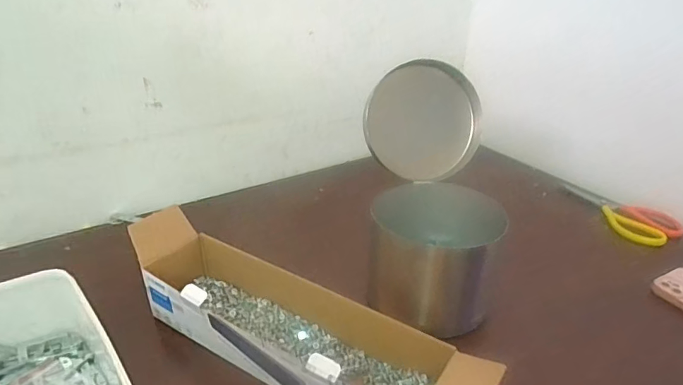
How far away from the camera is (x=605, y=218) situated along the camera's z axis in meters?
0.74

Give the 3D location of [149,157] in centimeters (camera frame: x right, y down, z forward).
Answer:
(-29.7, -5.2, 73.9)

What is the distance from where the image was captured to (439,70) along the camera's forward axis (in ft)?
1.92

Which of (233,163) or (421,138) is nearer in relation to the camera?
(421,138)

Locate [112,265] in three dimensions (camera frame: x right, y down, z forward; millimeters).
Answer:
(-330, 108, 682)

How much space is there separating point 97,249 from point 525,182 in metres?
0.70

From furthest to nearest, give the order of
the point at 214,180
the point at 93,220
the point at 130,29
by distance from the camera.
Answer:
the point at 214,180
the point at 93,220
the point at 130,29

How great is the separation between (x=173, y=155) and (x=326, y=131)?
287 mm

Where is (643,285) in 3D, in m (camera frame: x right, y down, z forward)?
(0.396, 0.121, 0.580)

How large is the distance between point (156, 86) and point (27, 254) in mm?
289

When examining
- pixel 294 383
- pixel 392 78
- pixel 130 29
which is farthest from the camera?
pixel 130 29

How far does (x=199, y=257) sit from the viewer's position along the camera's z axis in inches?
22.38

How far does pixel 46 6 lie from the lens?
1.956ft

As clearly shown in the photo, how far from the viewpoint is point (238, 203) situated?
808mm

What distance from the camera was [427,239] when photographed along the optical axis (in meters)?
0.61

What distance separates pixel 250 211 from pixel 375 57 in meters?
0.38

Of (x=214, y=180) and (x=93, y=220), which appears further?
(x=214, y=180)

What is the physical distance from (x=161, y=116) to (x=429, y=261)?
0.47m

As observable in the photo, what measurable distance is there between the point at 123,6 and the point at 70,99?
143mm

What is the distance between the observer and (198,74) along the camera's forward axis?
2.391 ft

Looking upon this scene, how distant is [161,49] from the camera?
68.5 centimetres

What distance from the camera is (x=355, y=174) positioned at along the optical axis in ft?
2.64
